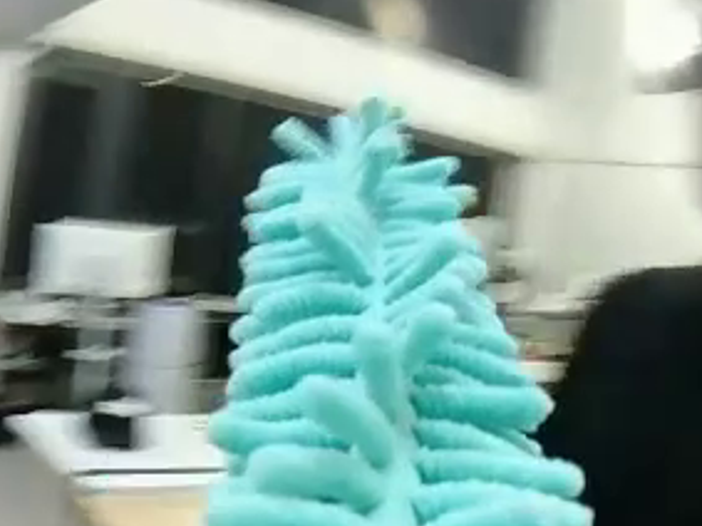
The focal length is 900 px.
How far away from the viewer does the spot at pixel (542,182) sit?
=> 714.5 cm.
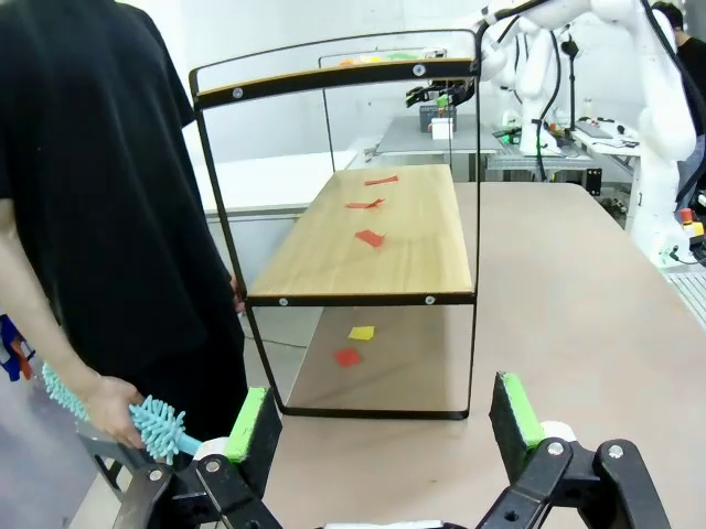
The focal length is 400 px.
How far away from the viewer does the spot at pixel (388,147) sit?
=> 204.1 cm.
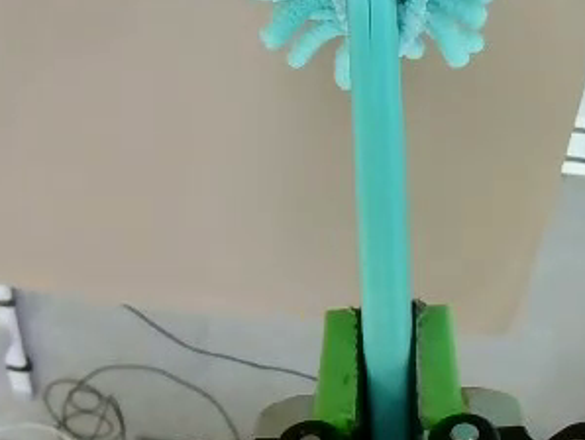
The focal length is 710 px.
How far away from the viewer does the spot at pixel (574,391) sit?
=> 175.9 cm.
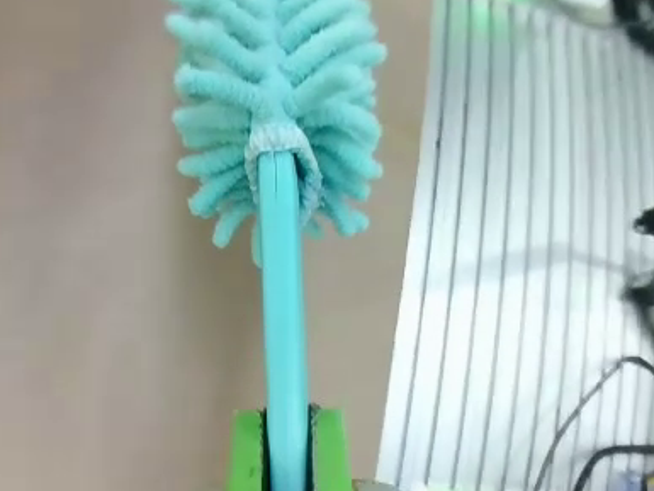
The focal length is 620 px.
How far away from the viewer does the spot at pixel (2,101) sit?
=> 40.7 cm.
